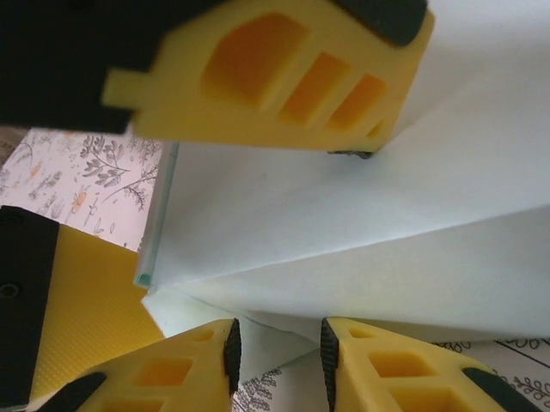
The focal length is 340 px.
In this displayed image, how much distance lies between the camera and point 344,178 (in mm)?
76

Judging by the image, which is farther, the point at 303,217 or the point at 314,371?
the point at 314,371

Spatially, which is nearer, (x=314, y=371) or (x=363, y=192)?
(x=363, y=192)

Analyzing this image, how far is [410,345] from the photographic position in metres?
0.07

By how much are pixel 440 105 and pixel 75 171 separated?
0.971 feet

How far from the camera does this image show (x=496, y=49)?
0.07 m

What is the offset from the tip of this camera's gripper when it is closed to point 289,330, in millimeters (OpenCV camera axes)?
(3, 4, 13)

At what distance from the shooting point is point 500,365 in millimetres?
80

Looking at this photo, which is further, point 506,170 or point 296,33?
point 506,170

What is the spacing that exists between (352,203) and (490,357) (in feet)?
0.17

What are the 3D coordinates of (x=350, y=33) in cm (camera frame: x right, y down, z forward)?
(0.8, -2.0, 3.8)

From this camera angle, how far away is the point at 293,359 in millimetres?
110

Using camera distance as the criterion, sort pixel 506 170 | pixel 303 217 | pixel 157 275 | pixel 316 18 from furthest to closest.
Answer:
pixel 157 275, pixel 303 217, pixel 506 170, pixel 316 18

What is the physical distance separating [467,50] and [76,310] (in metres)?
0.13

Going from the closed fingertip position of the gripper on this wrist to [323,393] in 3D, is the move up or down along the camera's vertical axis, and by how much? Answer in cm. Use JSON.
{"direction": "down", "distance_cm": 2.0}

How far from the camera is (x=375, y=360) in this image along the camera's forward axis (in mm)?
70

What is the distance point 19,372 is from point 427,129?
116 mm

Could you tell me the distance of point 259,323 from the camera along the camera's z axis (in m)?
0.11

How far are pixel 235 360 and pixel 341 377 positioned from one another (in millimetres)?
27

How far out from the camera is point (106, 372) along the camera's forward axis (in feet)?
0.21

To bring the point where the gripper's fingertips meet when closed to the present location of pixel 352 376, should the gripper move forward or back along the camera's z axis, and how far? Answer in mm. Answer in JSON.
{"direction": "back", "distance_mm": 30}

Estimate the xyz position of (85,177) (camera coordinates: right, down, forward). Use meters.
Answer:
(-0.153, -0.023, 0.265)

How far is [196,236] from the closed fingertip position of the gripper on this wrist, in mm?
36

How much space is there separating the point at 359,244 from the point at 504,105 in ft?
0.12

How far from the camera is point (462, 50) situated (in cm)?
7.2

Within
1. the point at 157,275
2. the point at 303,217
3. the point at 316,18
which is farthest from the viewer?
the point at 157,275

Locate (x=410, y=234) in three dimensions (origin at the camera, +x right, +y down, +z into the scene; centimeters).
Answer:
(2.4, 0.5, 6.1)
